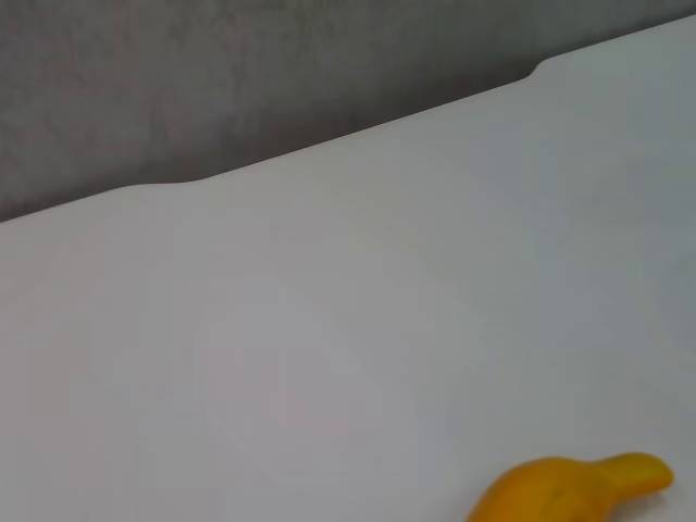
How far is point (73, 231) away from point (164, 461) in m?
0.20

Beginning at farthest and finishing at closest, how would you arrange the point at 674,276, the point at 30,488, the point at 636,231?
the point at 636,231
the point at 674,276
the point at 30,488

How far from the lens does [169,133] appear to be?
0.48 meters

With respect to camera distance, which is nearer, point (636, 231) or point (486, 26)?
point (636, 231)

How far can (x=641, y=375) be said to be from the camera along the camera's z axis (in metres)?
0.28

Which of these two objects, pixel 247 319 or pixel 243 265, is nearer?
pixel 247 319

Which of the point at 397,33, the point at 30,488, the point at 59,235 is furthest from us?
the point at 397,33

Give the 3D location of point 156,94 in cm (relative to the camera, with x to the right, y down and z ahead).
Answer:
(-12.7, -11.7, 45.8)

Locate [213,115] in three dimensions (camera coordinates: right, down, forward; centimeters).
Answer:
(-9.3, -10.9, 48.7)

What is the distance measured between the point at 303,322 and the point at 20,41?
0.25 meters

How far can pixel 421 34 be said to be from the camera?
1.769 ft

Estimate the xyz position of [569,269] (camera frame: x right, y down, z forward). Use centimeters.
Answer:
(12.0, 0.3, 34.8)

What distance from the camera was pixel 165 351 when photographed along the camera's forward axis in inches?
12.53

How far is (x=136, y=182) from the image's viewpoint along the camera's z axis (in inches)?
19.02

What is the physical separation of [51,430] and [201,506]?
0.08 metres

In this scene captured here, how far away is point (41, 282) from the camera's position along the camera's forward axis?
1.226 ft

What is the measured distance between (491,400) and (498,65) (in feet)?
1.32

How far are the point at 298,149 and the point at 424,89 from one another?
0.409 ft

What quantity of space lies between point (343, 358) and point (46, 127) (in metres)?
0.27

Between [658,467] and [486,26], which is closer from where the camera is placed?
[658,467]

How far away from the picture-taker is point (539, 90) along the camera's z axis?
545 millimetres

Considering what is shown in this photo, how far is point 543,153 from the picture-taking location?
0.46m

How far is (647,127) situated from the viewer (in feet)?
1.56
